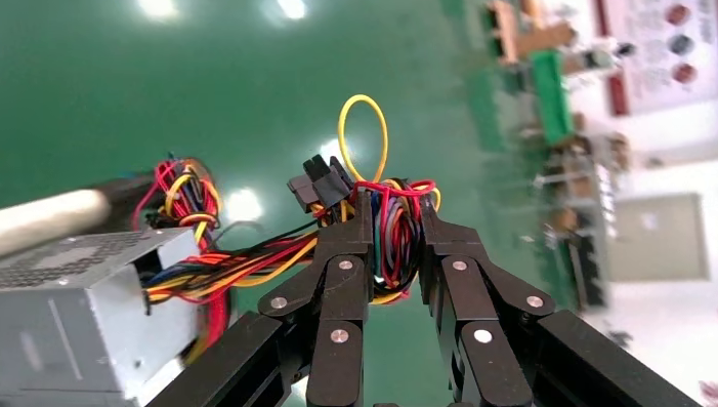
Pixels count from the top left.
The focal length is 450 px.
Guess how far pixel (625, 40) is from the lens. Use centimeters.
Roughly 555.1 cm.
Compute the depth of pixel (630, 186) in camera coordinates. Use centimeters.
Roughly 609.6 cm.
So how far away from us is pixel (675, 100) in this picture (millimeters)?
Roughly 5589 mm.
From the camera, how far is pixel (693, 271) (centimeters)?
Roughly 615.4 cm.
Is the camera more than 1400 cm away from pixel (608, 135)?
No.
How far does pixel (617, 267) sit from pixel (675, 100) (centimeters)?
Roughly 245.0 cm.
